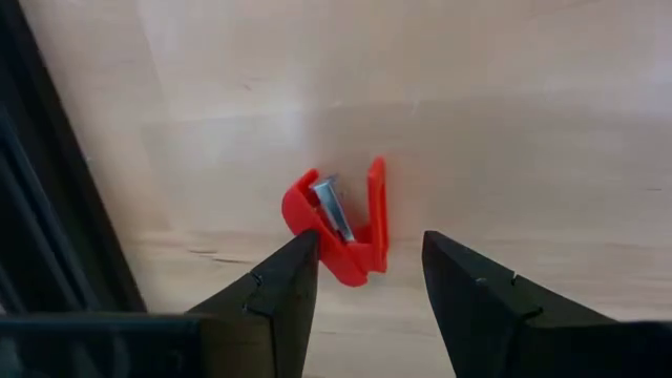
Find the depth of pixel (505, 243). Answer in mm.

110 millimetres

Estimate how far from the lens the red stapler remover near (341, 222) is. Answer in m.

0.112 metres

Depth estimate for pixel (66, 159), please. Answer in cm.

14.5 centimetres

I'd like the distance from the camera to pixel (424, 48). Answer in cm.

9.5 centimetres

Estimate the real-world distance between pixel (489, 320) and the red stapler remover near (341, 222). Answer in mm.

56 millimetres

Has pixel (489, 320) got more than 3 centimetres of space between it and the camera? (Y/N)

Y

